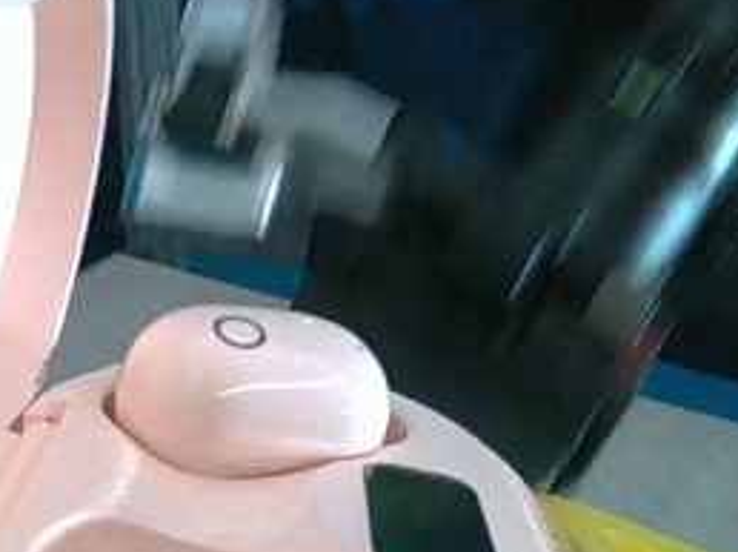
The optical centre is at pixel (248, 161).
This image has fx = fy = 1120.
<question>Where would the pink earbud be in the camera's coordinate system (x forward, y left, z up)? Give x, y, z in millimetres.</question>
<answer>(80, 2, -17)</answer>
